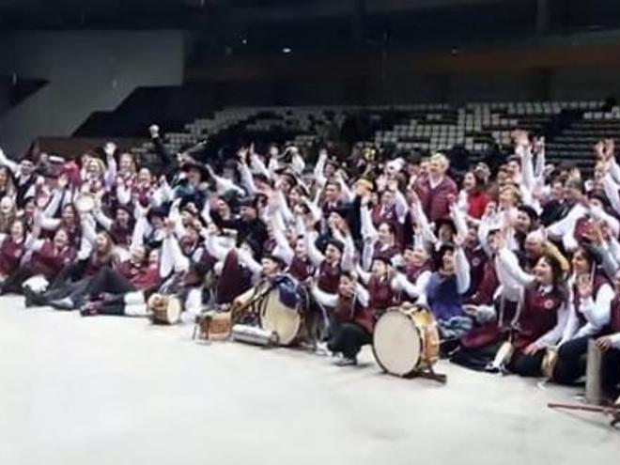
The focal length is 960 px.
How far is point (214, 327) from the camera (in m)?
9.17
